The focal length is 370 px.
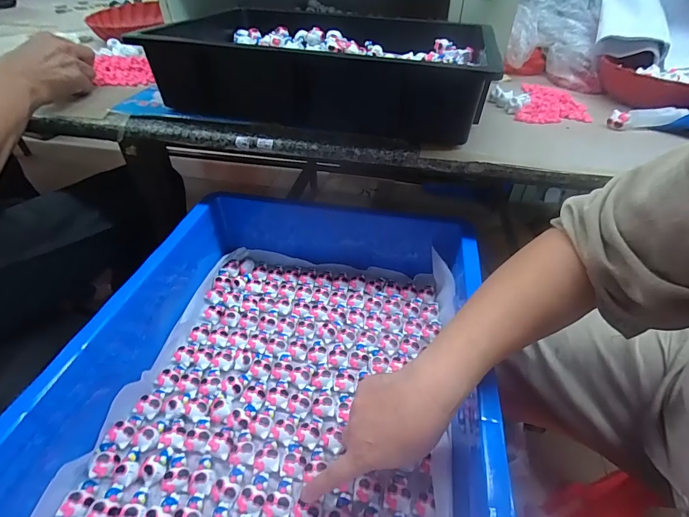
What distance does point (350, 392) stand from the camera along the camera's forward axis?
17.32 inches

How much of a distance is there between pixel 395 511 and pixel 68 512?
29.8 cm

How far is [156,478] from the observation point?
0.370 m

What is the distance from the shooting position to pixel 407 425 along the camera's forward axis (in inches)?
11.38

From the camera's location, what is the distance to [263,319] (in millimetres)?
513

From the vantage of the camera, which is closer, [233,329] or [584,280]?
[584,280]

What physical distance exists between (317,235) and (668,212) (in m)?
0.495

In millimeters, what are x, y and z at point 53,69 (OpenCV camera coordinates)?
(-398, -260, 507)

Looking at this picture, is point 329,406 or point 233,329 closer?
point 329,406

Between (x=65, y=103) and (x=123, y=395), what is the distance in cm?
42.7

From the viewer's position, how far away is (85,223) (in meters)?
0.594

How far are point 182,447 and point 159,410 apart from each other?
0.183 ft

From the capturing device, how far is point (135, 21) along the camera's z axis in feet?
3.234

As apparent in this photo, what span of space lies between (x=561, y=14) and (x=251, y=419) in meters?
0.815

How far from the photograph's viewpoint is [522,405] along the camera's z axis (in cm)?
53.7

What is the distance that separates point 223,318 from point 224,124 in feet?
0.882

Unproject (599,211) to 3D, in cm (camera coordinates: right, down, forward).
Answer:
(20.5, -3.8, 28.6)

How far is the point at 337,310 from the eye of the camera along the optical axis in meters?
0.527

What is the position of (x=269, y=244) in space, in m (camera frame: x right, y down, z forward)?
(-0.130, -0.025, 0.637)

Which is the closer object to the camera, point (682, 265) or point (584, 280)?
point (682, 265)

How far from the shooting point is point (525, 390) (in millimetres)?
523

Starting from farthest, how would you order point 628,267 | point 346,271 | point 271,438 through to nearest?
point 346,271 > point 271,438 > point 628,267

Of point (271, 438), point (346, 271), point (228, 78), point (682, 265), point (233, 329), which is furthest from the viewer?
point (346, 271)
